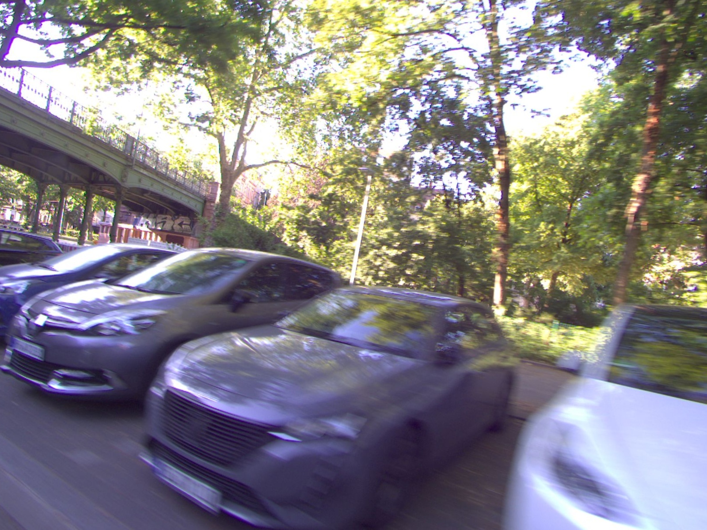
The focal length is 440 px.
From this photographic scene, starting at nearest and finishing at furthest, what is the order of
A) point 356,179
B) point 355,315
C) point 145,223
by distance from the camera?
point 355,315 → point 356,179 → point 145,223

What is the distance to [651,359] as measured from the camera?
135 inches

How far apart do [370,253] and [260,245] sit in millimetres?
9128

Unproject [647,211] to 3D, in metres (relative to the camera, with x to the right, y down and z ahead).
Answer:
(8.93, -1.56, 12.92)

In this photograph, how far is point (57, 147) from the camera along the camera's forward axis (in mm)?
21148

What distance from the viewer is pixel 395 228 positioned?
1425 centimetres

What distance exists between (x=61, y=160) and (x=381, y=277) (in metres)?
22.6

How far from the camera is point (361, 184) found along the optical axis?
17.2 meters

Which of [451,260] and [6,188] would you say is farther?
[6,188]

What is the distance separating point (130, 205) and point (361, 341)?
48907mm

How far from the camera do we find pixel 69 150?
22.0m

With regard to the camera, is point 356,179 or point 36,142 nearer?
point 356,179

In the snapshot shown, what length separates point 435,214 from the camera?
49.5ft

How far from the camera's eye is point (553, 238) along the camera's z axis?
26.0 m

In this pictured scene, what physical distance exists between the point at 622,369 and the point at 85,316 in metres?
4.17

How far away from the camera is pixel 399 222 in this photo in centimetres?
1490

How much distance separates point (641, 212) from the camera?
10630mm

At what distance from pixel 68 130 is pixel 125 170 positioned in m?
5.49

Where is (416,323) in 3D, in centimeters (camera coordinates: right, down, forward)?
(78, 69, 534)

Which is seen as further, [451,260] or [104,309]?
[451,260]

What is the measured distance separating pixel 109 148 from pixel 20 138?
3.93 meters

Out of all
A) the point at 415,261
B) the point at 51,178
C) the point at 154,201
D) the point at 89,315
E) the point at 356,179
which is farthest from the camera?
the point at 154,201

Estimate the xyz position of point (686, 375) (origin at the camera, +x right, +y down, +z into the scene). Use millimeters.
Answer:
(2673, 853, 3368)
